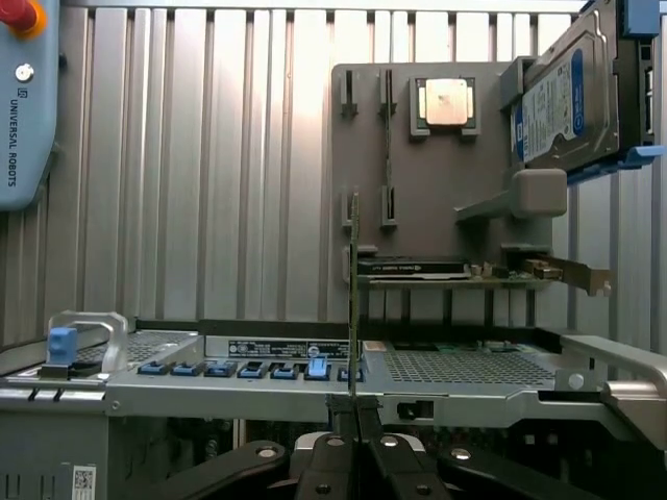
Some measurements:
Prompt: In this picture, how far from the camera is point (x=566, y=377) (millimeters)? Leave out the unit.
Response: 238

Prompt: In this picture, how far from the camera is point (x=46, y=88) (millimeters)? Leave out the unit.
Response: 370

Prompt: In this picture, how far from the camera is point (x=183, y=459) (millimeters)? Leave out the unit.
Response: 346

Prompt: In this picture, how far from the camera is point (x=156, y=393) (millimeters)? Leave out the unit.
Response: 226

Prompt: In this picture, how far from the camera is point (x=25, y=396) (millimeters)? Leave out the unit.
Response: 229

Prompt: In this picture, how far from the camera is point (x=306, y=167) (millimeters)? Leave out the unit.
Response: 397

